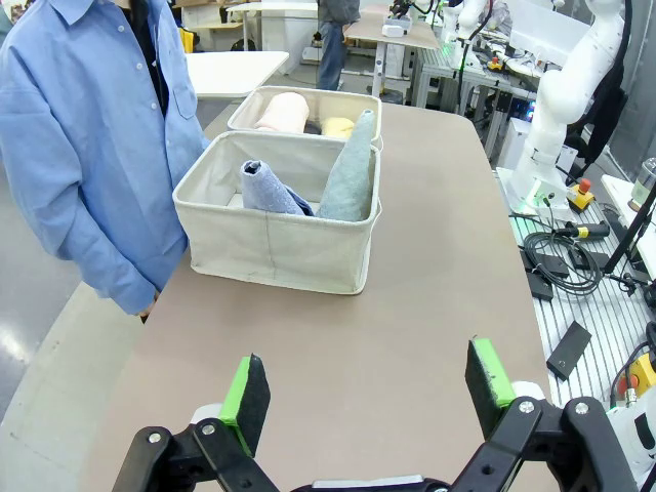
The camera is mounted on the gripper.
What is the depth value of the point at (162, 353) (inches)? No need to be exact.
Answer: 18 in
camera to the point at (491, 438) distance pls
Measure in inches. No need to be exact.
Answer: 3 in
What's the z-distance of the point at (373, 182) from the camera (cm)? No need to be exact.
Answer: 56 cm
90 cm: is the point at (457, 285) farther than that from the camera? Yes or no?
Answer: No
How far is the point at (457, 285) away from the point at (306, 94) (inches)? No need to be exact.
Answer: 20 in
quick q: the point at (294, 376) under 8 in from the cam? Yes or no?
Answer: No
